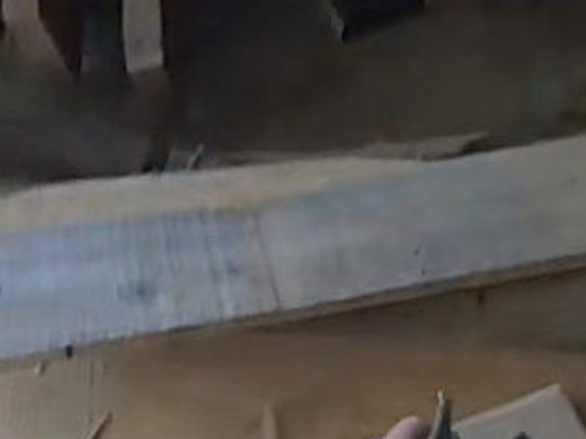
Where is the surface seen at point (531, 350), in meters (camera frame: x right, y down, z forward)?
(0.166, 0.091, 0.710)

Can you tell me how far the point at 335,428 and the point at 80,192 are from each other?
32.9cm

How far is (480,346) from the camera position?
2.325ft

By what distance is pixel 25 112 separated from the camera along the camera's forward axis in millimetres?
1272

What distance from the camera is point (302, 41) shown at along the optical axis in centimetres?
132.0

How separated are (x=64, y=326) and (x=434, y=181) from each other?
0.922ft

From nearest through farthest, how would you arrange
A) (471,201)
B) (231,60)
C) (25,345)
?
(25,345), (471,201), (231,60)

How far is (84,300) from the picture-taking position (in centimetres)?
68.0

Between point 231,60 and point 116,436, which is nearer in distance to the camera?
point 116,436

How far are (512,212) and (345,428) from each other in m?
0.189

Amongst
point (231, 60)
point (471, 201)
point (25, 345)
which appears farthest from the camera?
point (231, 60)

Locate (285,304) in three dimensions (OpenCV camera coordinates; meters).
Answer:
(-0.005, 0.055, 0.667)

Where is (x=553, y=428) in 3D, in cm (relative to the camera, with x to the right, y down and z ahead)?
(16.2, 13.0, 63.3)

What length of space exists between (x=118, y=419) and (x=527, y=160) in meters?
0.345

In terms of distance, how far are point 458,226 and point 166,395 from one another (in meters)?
0.229

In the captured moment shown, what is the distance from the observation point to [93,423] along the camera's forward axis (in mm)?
681

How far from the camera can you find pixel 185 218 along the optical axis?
747 millimetres

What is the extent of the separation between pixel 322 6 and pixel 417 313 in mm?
690

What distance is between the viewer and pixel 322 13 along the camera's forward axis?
51.48 inches

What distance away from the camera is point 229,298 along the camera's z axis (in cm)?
67.7

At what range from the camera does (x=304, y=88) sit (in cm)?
134.1

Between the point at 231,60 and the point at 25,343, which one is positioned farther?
the point at 231,60

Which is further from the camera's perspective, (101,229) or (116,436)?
(101,229)
